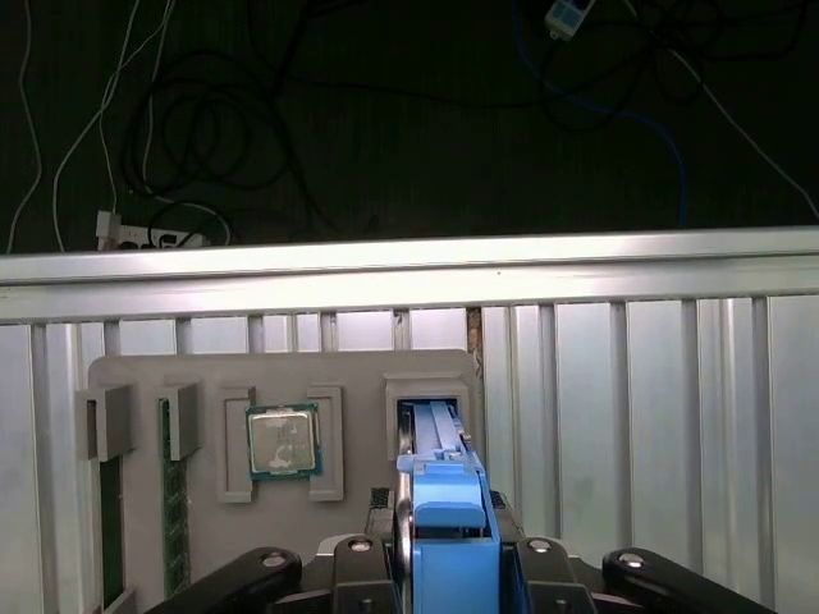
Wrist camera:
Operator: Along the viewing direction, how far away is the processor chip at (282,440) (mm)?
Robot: 256 millimeters, roughly.
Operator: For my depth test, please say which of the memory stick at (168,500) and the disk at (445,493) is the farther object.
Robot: My answer is the memory stick.
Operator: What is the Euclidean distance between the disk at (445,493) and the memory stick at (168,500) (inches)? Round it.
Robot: They're about 7 inches apart.
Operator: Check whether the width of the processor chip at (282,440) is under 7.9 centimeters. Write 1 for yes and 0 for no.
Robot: 1
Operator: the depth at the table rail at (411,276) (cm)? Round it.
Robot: 28 centimeters, roughly.
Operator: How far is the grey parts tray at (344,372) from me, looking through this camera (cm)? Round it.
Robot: Estimated at 27 centimeters.
